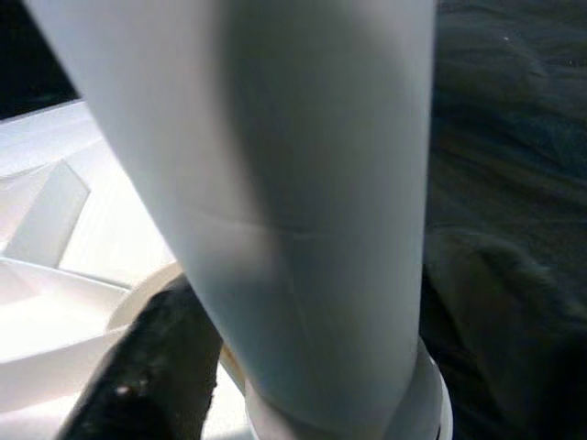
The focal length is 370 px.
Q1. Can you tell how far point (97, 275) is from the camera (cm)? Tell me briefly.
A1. Along the camera's viewing axis, point (97, 275) is 18 cm out.

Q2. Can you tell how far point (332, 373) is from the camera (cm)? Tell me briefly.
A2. Along the camera's viewing axis, point (332, 373) is 6 cm out.

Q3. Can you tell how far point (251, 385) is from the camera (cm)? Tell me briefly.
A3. Along the camera's viewing axis, point (251, 385) is 8 cm out.

